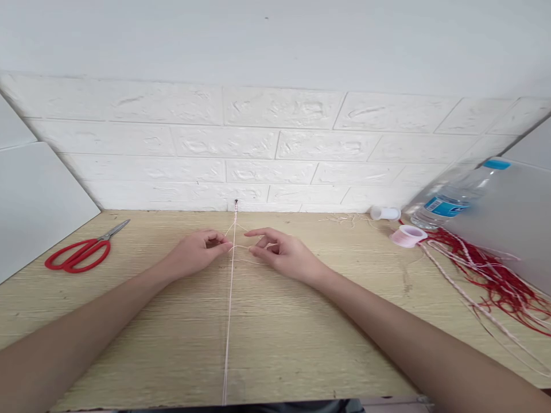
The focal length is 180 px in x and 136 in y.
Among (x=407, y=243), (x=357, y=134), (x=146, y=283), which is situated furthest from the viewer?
(x=407, y=243)

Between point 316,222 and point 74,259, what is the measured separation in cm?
52.1

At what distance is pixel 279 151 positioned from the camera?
1.214ft

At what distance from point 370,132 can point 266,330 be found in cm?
46.9

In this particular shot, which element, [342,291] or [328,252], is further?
[328,252]

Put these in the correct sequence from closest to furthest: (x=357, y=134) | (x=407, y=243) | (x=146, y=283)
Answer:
(x=146, y=283)
(x=357, y=134)
(x=407, y=243)

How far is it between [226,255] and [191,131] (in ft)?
1.034

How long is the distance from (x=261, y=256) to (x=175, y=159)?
303 mm

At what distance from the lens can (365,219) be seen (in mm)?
529

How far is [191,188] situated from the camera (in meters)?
0.407

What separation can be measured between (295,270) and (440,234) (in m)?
0.448

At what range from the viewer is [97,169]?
33.8 centimetres

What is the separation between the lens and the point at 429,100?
0.345 metres

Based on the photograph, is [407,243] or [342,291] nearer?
[342,291]

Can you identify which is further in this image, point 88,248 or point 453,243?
point 453,243

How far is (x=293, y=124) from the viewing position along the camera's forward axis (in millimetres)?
330

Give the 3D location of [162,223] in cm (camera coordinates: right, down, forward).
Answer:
(-27.9, 5.5, 41.1)

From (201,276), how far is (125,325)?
4.79 inches

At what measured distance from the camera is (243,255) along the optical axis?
35.6cm

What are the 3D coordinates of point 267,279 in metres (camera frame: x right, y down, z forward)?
(-0.016, 0.170, 0.318)

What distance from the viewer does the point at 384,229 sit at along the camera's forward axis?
50.2cm

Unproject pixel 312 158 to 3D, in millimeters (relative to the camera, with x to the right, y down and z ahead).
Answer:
(75, -132, 394)

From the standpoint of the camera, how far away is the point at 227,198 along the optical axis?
44.7 centimetres
